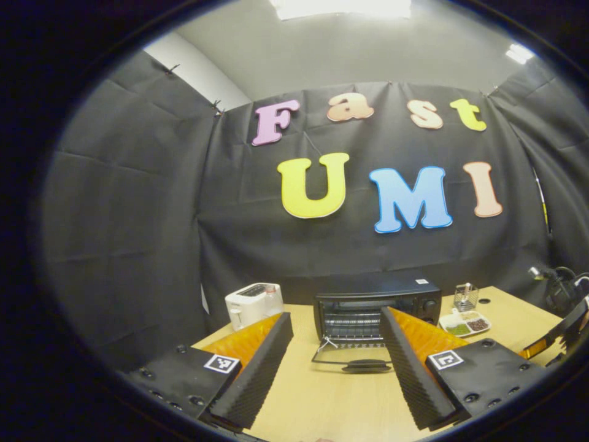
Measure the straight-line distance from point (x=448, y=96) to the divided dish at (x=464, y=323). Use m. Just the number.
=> 1.404
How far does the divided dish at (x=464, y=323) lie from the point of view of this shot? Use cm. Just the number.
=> 36.6
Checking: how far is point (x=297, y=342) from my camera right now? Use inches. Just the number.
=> 20.9
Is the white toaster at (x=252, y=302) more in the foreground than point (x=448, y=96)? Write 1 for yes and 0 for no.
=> 1
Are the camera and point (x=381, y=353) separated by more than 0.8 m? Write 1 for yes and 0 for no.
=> 0
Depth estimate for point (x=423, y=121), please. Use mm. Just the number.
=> 752
